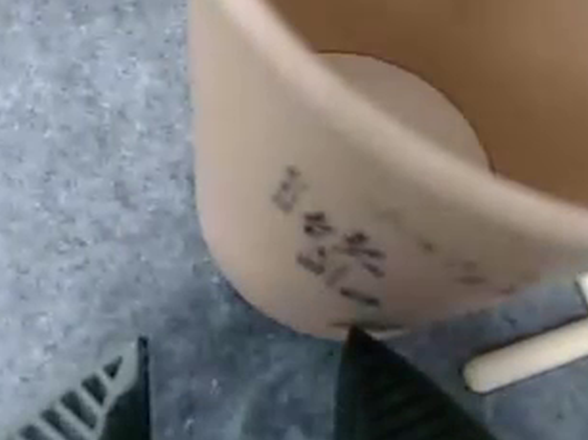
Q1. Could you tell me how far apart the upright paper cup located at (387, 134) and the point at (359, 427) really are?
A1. about 2.4 inches

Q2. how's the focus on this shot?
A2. Pretty soft, with fine detail blurred.

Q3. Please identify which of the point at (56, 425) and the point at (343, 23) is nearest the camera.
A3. the point at (56, 425)

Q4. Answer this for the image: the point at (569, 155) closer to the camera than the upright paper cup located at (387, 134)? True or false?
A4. false

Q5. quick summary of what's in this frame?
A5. A tan, open-topped container with dark printed marks stands on a speckled grey surface, with a pale rod at the right and dark gripper fingers at the bottom.

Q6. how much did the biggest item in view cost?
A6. Can't tell its price from a photo.

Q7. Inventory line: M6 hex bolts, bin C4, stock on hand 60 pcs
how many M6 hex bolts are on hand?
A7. 60 pcs

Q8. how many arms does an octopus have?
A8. Eight

